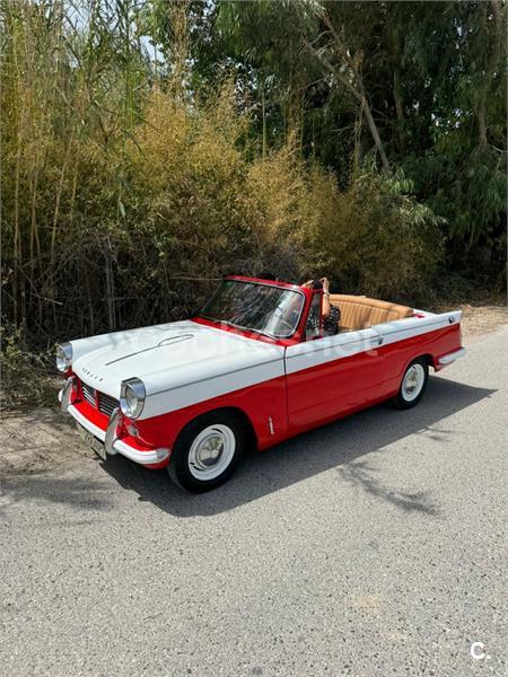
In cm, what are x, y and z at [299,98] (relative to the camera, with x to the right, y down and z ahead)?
(89, -466, 1005)

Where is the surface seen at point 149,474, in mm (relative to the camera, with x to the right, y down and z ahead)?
(-724, 943, 3584)

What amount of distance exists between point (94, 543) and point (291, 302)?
2205mm

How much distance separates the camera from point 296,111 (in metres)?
9.67

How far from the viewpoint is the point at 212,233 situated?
258 inches

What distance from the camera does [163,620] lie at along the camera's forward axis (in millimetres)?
2287

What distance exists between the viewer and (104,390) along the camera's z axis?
11.0 ft

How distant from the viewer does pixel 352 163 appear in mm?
10297

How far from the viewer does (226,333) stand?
4148 mm

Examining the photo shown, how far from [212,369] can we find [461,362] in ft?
14.0

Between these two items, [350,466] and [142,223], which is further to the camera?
[142,223]

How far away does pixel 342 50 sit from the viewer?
9906 millimetres

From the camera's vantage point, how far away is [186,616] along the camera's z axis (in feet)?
7.57

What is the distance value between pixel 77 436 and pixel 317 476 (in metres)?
1.98

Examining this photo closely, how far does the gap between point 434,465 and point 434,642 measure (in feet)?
5.49

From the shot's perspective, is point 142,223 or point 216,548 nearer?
point 216,548

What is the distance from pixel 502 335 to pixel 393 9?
6.44m

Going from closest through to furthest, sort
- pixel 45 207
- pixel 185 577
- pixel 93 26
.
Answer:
pixel 185 577 < pixel 93 26 < pixel 45 207

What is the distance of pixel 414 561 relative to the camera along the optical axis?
2.68 m

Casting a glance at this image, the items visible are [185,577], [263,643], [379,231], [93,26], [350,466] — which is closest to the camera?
[263,643]

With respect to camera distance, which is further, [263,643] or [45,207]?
[45,207]

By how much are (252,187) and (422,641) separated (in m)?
6.10

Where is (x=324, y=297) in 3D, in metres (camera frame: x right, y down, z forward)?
(0.58, -0.34, 4.27)
